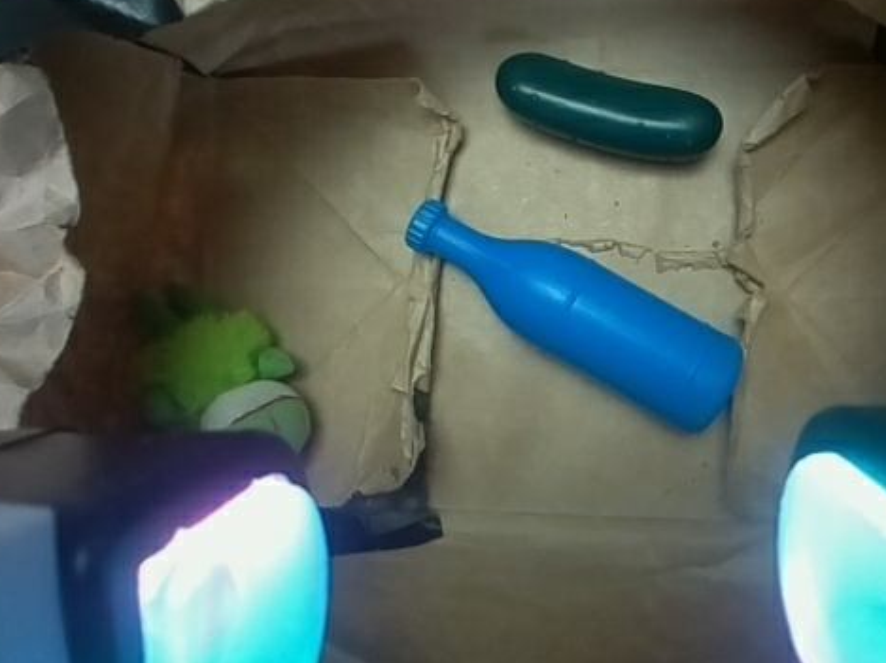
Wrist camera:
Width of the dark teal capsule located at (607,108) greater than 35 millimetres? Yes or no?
No
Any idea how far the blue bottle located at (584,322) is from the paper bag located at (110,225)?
~149 millimetres
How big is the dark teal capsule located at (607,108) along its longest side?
Roughly 71 millimetres at its longest.
